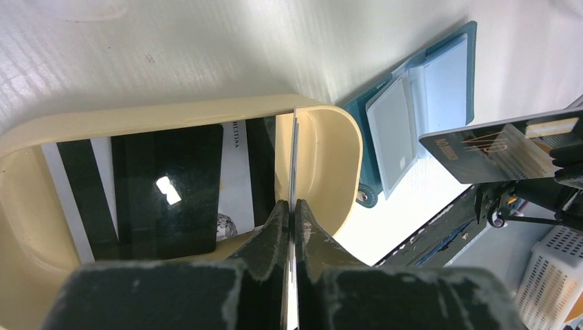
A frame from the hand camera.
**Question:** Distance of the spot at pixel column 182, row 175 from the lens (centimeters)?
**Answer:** 16.2 cm

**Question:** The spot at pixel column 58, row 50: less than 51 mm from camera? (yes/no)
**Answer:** no

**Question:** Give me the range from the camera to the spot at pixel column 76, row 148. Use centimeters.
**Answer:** 13.4 cm

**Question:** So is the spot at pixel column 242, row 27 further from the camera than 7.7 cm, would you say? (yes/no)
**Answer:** yes

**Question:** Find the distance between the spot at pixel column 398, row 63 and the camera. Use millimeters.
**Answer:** 237 mm

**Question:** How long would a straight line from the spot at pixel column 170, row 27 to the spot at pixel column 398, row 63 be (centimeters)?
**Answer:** 17.1 cm

